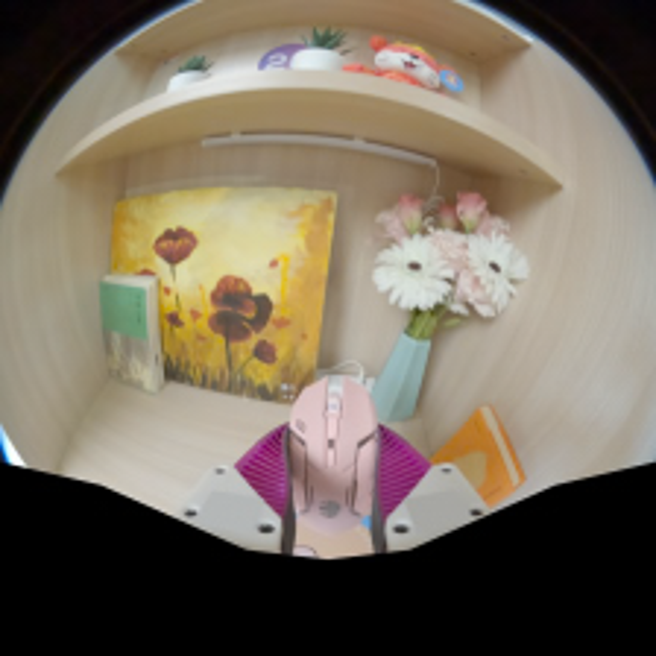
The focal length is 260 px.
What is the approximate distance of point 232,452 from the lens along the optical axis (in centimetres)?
38.3

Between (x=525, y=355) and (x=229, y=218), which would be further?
(x=229, y=218)

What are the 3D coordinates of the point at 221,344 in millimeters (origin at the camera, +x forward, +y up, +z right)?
(451, -32, -201)

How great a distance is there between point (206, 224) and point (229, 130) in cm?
17.1

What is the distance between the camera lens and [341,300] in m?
0.501

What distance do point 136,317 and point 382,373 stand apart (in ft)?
1.589

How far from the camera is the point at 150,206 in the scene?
1.198ft

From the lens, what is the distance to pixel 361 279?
18.87 inches

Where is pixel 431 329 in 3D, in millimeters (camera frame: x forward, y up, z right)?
(378, -4, 161)

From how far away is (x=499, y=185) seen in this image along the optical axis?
0.279 m

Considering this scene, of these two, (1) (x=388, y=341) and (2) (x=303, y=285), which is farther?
(1) (x=388, y=341)

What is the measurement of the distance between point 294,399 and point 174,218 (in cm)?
42.0

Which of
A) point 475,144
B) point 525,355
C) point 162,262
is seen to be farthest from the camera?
point 162,262

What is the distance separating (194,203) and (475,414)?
1.797 feet

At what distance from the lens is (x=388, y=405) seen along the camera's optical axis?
0.444m

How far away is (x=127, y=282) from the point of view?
377 millimetres

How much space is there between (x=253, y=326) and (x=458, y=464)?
39.6 cm

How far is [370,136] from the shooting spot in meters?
0.291

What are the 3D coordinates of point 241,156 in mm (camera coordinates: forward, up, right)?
(366, 307, -157)

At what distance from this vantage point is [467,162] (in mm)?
280

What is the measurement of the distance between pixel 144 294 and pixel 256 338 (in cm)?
23.4

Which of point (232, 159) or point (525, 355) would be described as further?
point (232, 159)

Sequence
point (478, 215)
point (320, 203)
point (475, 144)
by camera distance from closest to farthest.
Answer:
point (475, 144), point (478, 215), point (320, 203)
